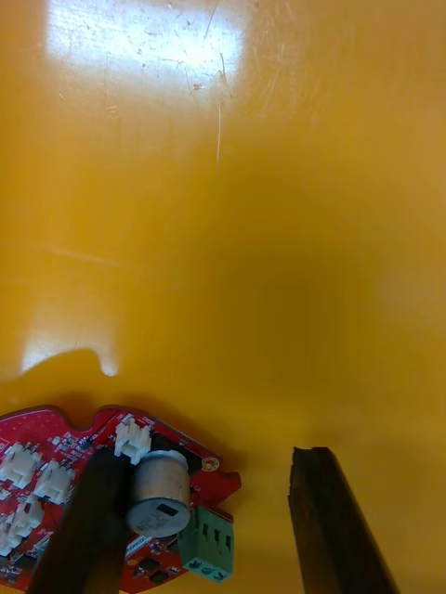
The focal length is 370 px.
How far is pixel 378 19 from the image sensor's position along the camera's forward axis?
0.252 ft

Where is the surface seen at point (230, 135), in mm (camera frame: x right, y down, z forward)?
(4, -35, 85)

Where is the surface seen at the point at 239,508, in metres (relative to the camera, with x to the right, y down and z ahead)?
(0.008, 0.073, 0.120)

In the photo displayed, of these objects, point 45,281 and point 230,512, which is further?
point 230,512

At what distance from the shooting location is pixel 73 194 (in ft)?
0.295

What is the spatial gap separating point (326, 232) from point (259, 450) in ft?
0.227

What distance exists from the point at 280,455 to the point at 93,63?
11.7cm

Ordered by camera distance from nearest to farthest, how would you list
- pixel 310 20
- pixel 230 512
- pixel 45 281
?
pixel 310 20 → pixel 45 281 → pixel 230 512

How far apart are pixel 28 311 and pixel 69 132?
49 mm

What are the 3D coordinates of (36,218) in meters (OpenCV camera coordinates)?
(-0.045, -0.018, 0.092)

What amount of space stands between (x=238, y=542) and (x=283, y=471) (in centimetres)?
3.5

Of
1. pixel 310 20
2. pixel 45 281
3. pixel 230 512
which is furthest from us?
pixel 230 512

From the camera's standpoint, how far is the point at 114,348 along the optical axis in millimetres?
103

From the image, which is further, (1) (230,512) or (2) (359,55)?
(1) (230,512)

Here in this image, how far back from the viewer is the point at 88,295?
98 mm

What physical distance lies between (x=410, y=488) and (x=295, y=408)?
0.050m

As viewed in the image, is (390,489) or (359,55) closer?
(359,55)

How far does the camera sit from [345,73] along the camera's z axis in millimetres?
80

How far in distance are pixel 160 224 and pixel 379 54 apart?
6.2cm

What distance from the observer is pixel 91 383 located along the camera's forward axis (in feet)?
0.351

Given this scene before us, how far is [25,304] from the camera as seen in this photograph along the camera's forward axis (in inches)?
3.91

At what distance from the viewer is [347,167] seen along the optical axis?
86 mm

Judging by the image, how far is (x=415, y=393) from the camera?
10.6cm
